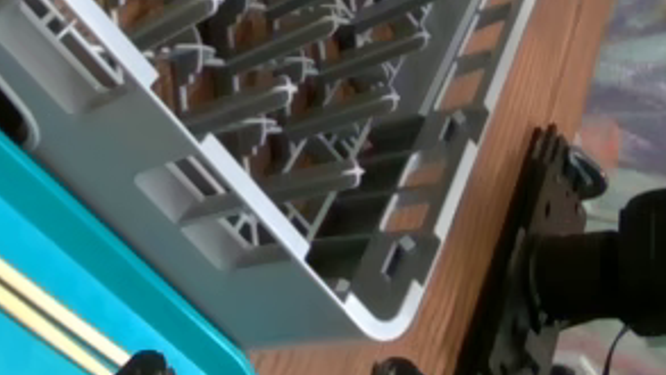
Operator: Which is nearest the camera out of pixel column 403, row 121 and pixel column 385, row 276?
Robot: Pixel column 385, row 276.
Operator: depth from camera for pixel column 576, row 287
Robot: 524 mm.
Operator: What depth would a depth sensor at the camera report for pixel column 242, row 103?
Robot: 338 mm.
